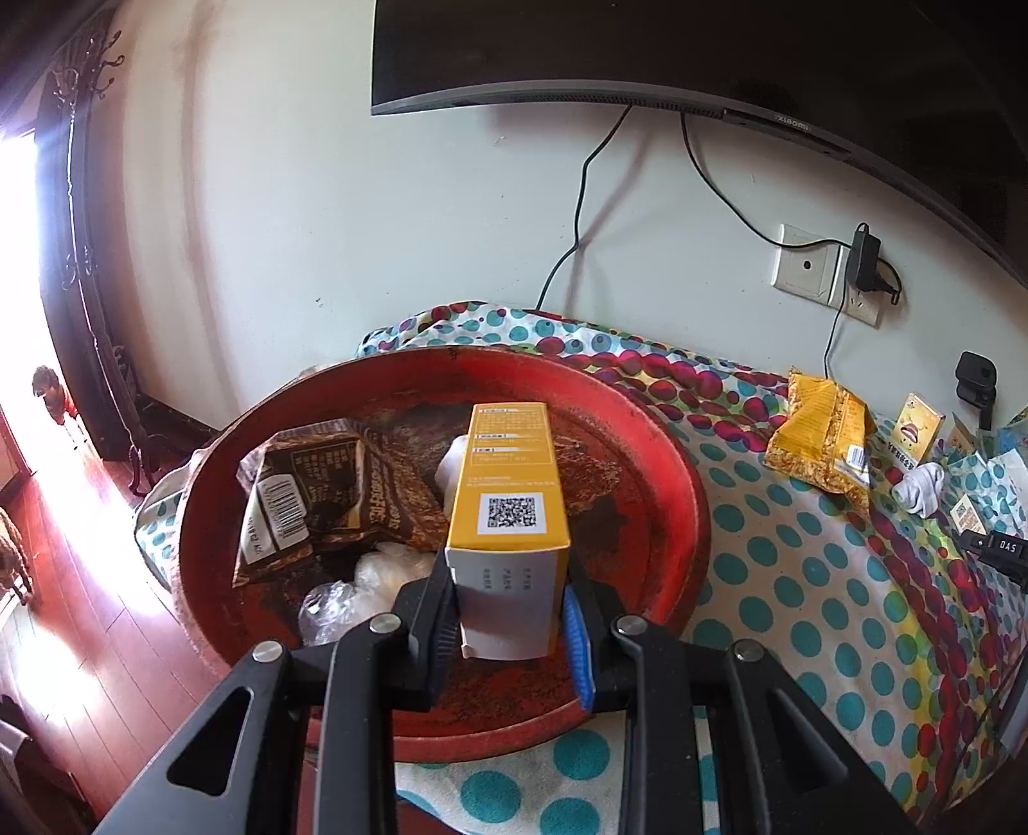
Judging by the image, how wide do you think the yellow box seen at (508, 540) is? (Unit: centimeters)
Roughly 3.0 centimeters.
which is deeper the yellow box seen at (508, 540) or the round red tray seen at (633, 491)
I'd go with the round red tray.
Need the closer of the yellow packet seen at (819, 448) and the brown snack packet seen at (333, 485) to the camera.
The brown snack packet is closest.
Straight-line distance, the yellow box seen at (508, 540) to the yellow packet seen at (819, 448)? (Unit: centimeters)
I'd say 32.1 centimeters.
